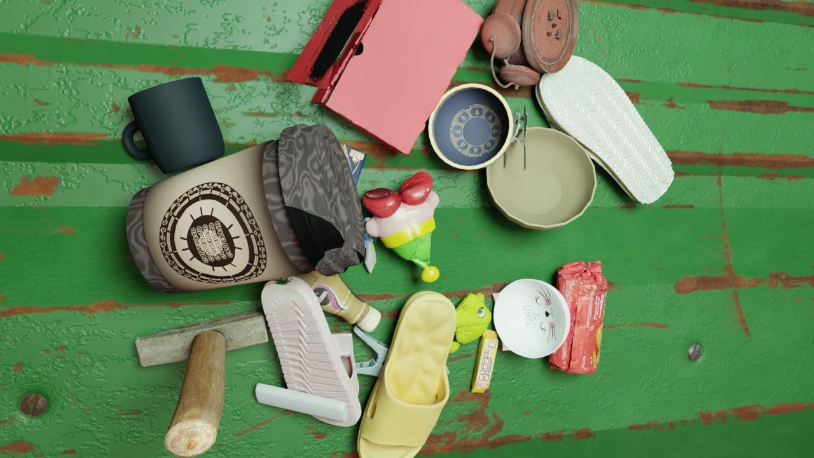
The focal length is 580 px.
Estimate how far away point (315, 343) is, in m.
0.740
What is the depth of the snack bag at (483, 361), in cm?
88.1
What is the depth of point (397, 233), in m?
0.738
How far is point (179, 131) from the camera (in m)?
0.651
